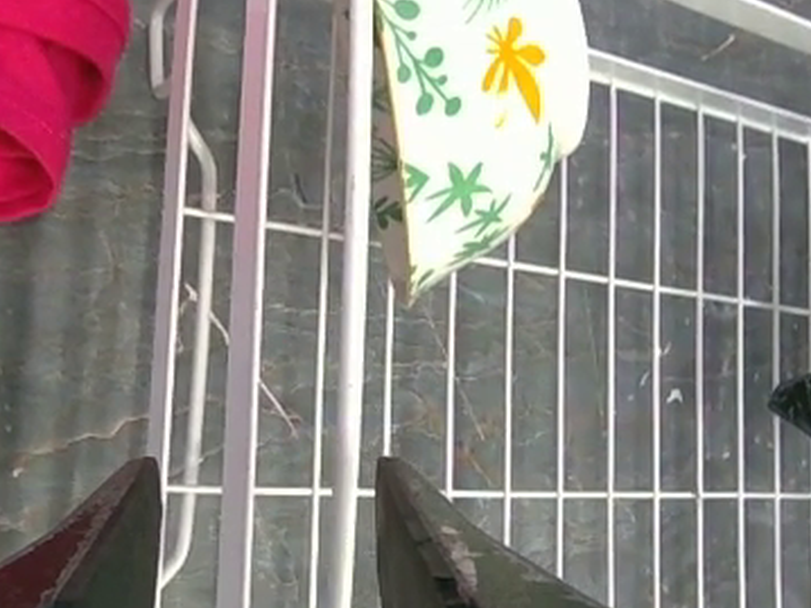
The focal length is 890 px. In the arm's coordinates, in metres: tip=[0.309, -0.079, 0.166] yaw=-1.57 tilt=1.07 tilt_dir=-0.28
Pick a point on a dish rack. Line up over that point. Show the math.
Dish rack: at (633, 355)
Spot straight below the gripper: (52, 474)
Offset right in the image ≈ 0.270 m
Offset up in the image ≈ 0.053 m
Image right, in the arm's axes = (cos(yaw), sin(yaw)) = (cos(-1.57), sin(-1.57)) = (0.001, -1.000)
Image up, in the arm's axes = (-sin(yaw), cos(yaw)) = (1.000, 0.001)
Move = offset right * image right + offset up * image up = 0.270 * (0.001, -1.000) + 0.053 * (1.000, 0.001) = (0.053, -0.270) m
Goal = tip + move = (0.309, -0.079) + (0.053, -0.270) = (0.362, -0.349) m
Length of the move = sqrt(0.053^2 + (-0.270)^2) = 0.275 m
Lined up already (within 0.02 m)? 0.275 >= 0.02, so no
